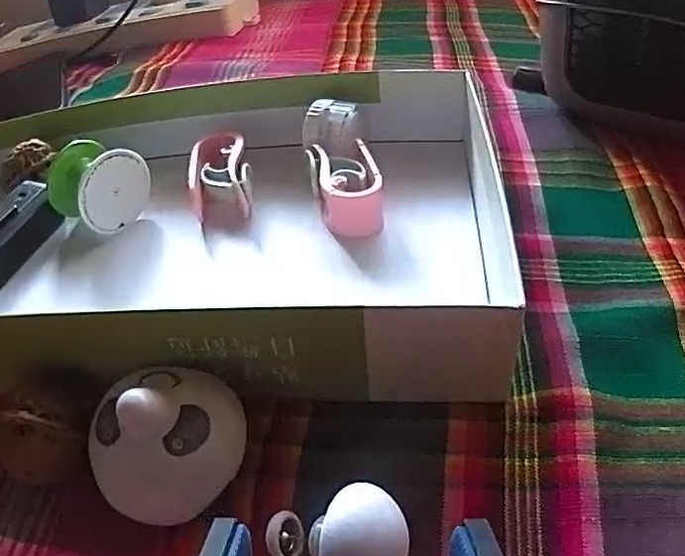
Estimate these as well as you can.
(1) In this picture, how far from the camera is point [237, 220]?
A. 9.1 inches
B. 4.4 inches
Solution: A. 9.1 inches
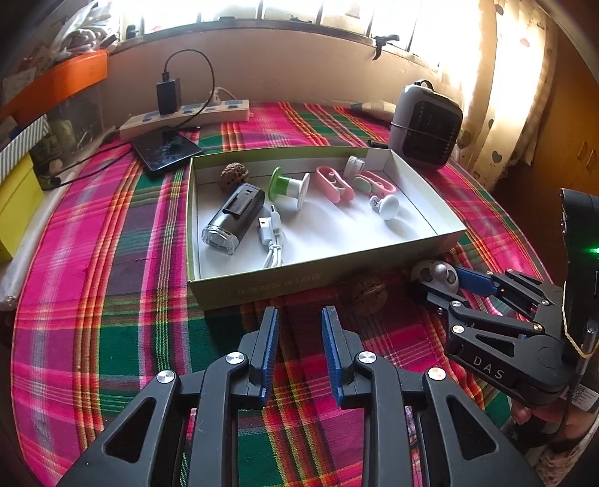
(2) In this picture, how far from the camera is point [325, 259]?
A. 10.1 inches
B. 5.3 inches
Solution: B. 5.3 inches
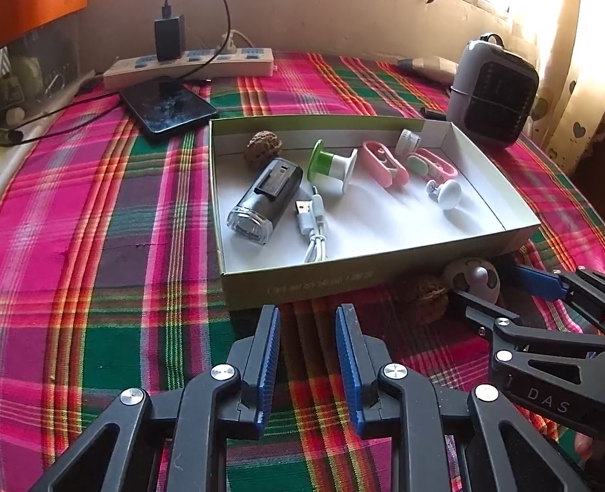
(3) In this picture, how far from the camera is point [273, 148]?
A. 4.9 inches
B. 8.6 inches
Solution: B. 8.6 inches
